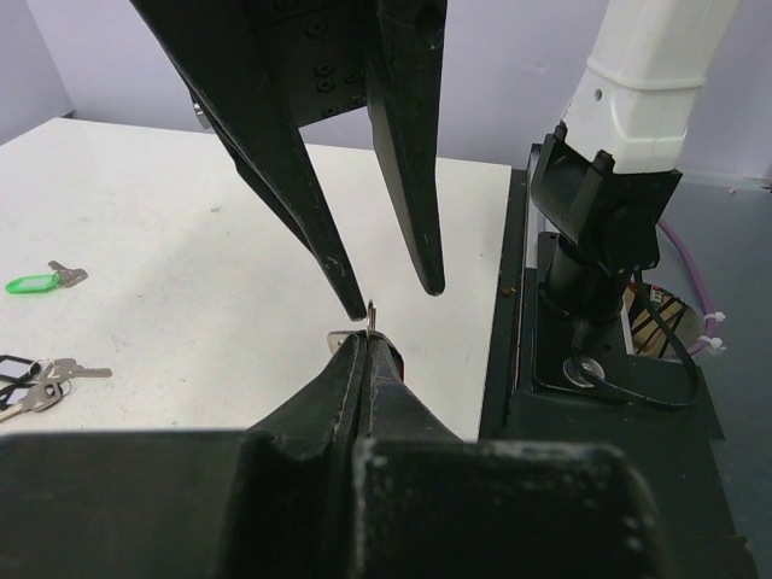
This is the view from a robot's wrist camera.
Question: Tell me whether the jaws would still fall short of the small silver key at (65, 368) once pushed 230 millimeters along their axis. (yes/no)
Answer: No

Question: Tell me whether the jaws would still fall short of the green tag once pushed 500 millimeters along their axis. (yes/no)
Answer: No

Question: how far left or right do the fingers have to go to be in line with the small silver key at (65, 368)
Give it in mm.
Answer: left 243

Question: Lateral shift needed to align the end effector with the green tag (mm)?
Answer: left 322

